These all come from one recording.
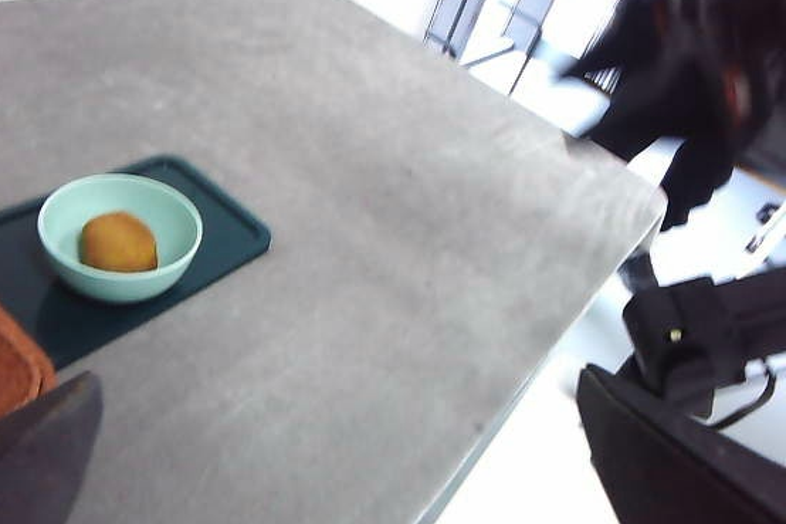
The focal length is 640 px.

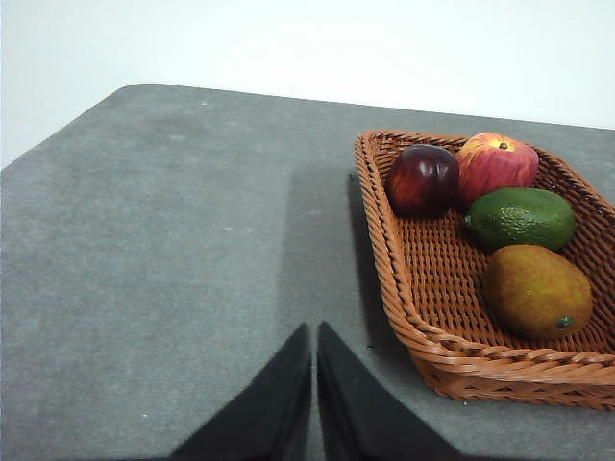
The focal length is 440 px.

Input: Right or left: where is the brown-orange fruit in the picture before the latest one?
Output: left
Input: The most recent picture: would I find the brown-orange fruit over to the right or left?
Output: right
